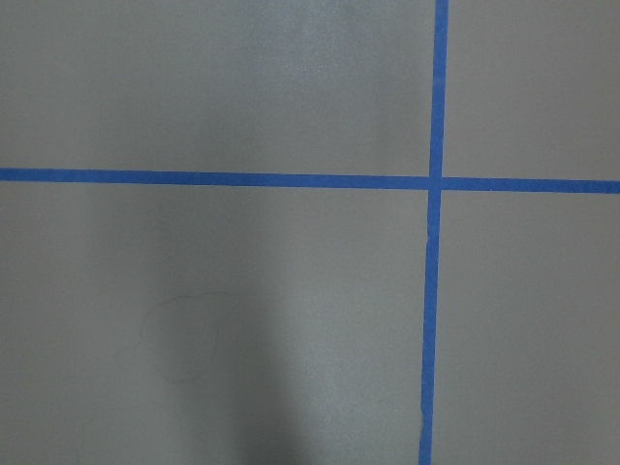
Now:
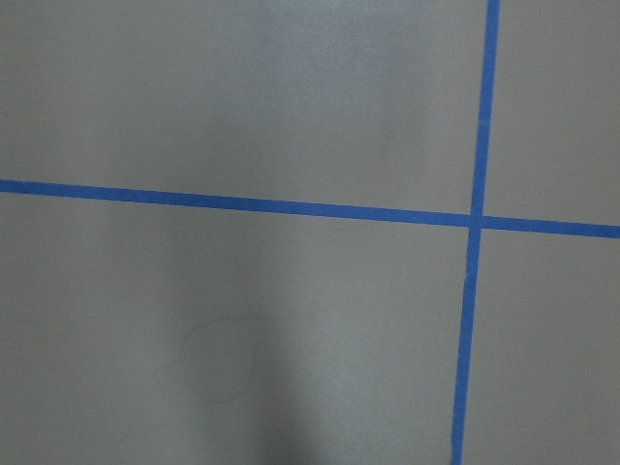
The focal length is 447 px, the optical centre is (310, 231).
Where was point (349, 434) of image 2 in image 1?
[317, 407]
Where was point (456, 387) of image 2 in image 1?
[424, 354]
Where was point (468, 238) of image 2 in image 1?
[428, 201]
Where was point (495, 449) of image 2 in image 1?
[466, 414]
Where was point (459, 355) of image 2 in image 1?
[425, 320]
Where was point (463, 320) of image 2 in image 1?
[427, 285]
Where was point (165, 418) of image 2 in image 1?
[128, 400]
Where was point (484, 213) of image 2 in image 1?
[443, 174]
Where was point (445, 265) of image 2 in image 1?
[406, 230]
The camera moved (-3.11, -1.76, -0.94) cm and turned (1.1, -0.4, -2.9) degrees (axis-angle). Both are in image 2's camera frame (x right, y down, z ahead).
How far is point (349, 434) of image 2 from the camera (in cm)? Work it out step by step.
Same point in image 1: (317, 407)
Lens distortion: small
Without the rotation = (317, 407) rotated by (-1.1, 0.4, 2.9) degrees = (311, 417)
Disparity in x = 311 - 349 = -38 px
Pixels from centre = 311 - 310 = 1 px
Depth = (focal length · move right - pixels from centre · move ahead) / disparity = (447 · (-3.11) - 1 · (-0.94)) / (-38) = (-1390.17 - (-0.94)) / (-38) = -1389.23 / (-38) = 36.6 cm
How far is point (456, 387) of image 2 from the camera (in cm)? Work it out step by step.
Same point in image 1: (424, 354)
Lens distortion: small
Without the rotation = (424, 354) rotated by (-1.1, 0.4, 2.9) degrees = (421, 369)
Disparity in x = 421 - 456 = -35 px
Pixels from centre = 421 - 310 = 111 px
Depth = (focal length · move right - pixels from centre · move ahead) / disparity = (447 · (-3.11) - 111 · (-0.94)) / (-35) = (-1390.17 - (-104.34)) / (-35) = -1285.83 / (-35) = 36.7 cm
